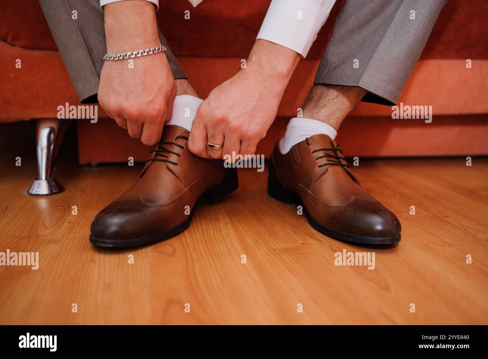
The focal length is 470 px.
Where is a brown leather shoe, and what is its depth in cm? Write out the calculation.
Pixel: (163, 194)
Edge pixels: (94, 244), (221, 161)
Apparent size = sqrt((221 - 94)**2 + (244 - 161)**2) = 152 px
True size ~ 20.9 cm
Distance from the camera = focal length * true size / apparent size = 470 * 20.9 / 152 = 64.6 cm
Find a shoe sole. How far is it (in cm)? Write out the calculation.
Pixel: (180, 227)
Edge pixels: (100, 246), (237, 184)
Apparent size = sqrt((237 - 100)**2 + (246 - 184)**2) = 150 px
True size ~ 21.0 cm
Distance from the camera = focal length * true size / apparent size = 470 * 21.0 / 150 = 65.8 cm
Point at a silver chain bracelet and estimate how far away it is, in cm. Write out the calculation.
Pixel: (136, 53)
Edge pixels: (103, 59), (166, 49)
Apparent size = sqrt((166 - 103)**2 + (59 - 49)**2) = 64 px
True size ~ 8.5 cm
Distance from the camera = focal length * true size / apparent size = 470 * 8.5 / 64 = 62.4 cm
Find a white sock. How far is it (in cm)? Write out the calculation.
Pixel: (303, 132)
Edge pixels: (281, 138), (330, 126)
Apparent size = sqrt((330 - 281)**2 + (138 - 126)**2) = 50 px
True size ~ 8.1 cm
Distance from the camera = focal length * true size / apparent size = 470 * 8.1 / 50 = 76.1 cm
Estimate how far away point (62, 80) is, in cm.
85.4
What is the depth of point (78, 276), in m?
0.542
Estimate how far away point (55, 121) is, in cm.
85.6
